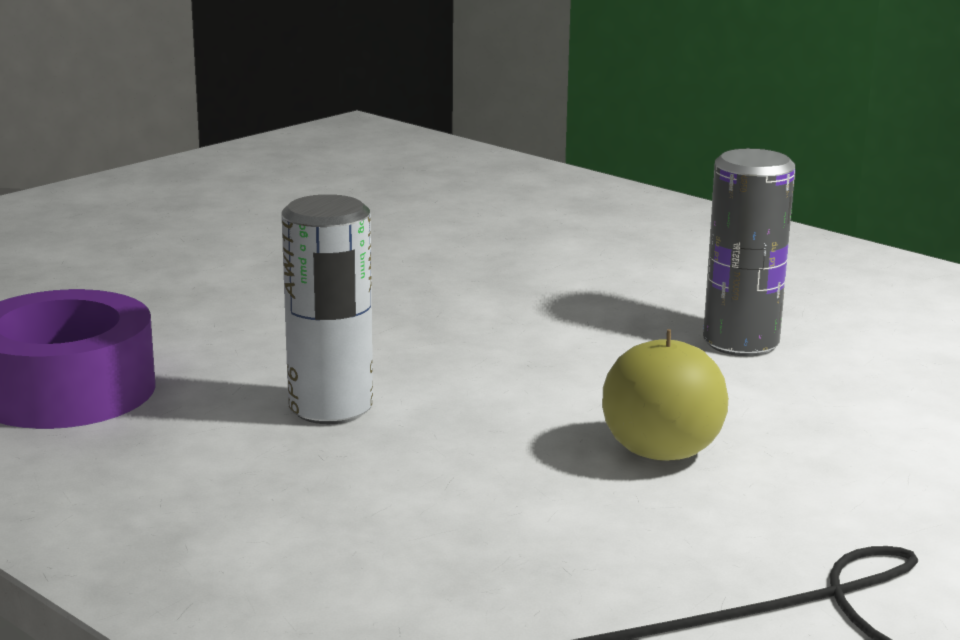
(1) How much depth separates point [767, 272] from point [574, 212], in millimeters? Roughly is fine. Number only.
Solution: 320
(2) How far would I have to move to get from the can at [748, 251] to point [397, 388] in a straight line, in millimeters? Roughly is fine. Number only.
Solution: 250
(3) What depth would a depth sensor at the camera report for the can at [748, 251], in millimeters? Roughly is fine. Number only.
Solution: 1064
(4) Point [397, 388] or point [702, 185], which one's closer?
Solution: point [397, 388]
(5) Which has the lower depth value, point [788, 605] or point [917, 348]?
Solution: point [788, 605]
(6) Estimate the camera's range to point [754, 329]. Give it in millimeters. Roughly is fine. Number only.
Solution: 1085
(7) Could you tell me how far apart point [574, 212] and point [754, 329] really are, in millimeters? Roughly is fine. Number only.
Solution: 338
